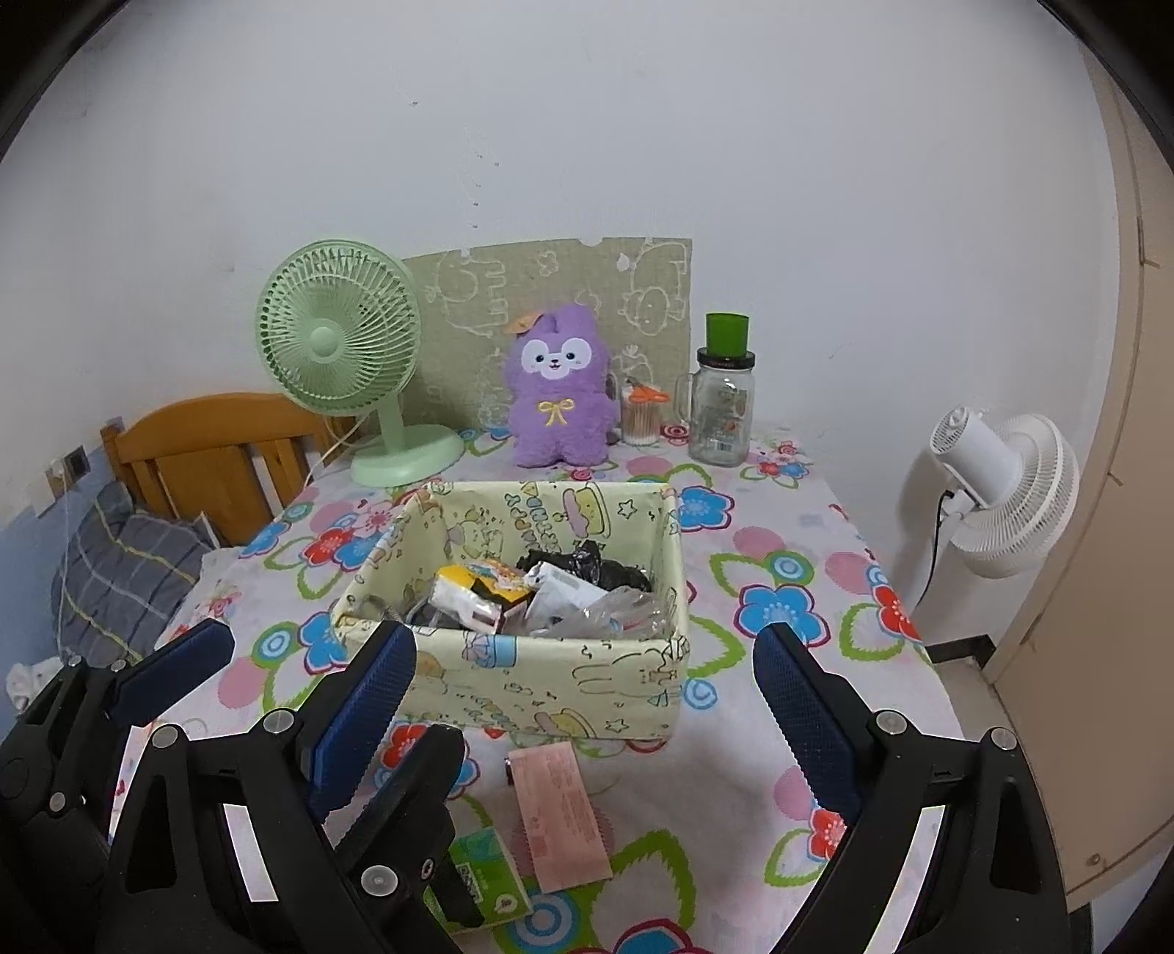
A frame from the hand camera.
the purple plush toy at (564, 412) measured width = 11.8 centimetres
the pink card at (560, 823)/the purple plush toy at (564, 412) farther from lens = The purple plush toy
